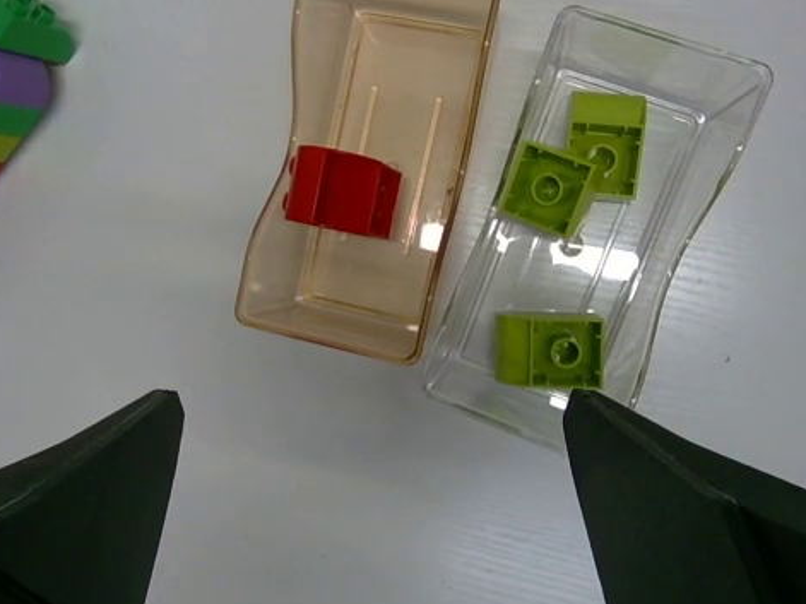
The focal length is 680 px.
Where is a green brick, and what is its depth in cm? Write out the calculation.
Location: (551, 351)
Opposite edges: (497, 350), (603, 350)
Apparent size = 603 - 497 = 106 px
Actual size ≈ 4.6 cm
Depth = focal length × actual size / apparent size = 680 × 4.6 / 106 = 29.5 cm
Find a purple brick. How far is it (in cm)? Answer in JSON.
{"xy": [16, 79], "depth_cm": 32.7}
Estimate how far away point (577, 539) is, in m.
0.325
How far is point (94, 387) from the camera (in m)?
0.369
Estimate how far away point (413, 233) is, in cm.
32.9
